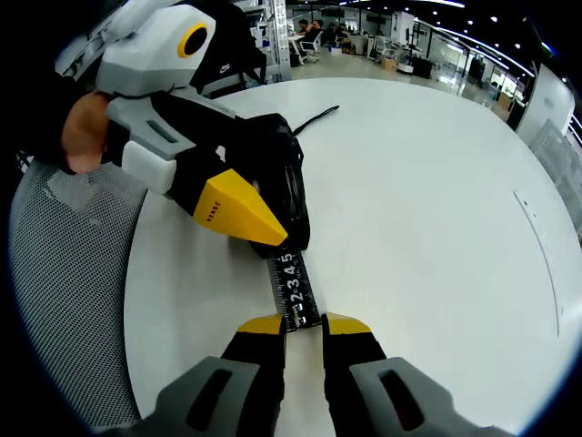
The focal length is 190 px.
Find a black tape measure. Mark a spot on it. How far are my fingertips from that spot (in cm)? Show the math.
Where the fingertips would meet: at (303, 311), depth ≈ 12.5 cm
Black tape measure: at (292, 287), depth ≈ 11.9 cm
Ahead = object depth − fingertip depth = 11.9 − 12.5 = -0.6 cm
Right of the fingertips ≈ -0.8 cm
Down from the fingertips ≈ -2.1 cm
Straight-line distance = √(ahead² + right² + down²) = √((-0.6)² + (-0.8)² + (-2.1)²) = 2.3 cm
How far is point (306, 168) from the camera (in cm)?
20.3
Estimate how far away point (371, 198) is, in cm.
17.7
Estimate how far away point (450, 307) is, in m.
0.11
